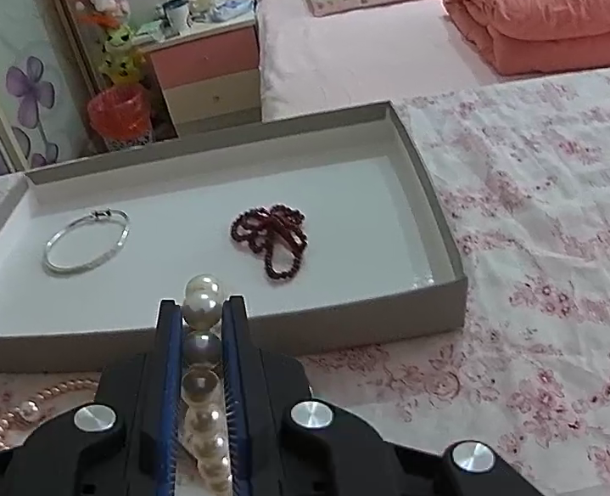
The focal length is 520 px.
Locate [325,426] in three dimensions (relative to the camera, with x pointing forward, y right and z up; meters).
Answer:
(0.080, 0.004, -0.028)

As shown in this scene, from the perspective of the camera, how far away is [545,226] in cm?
30.0

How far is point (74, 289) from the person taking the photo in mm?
332

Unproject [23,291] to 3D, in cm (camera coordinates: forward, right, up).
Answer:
(33.6, -19.9, -3.6)

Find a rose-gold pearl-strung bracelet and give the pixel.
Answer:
[34,410]

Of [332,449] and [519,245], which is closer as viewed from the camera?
[332,449]

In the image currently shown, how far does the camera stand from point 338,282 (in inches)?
11.79

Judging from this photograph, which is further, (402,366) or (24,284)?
(24,284)

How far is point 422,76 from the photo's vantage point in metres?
1.209

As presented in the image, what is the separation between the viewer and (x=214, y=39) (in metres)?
1.878

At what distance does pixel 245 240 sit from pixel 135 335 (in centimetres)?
11.4

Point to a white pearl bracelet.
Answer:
(205, 397)

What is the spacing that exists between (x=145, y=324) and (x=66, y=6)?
2.310 m

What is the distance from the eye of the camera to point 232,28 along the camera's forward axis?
1.856m

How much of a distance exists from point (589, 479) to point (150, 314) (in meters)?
0.253

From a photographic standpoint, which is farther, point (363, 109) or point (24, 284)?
point (363, 109)

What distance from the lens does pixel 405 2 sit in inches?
65.96

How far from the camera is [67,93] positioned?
2.032 m

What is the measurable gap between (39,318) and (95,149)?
214.7 cm
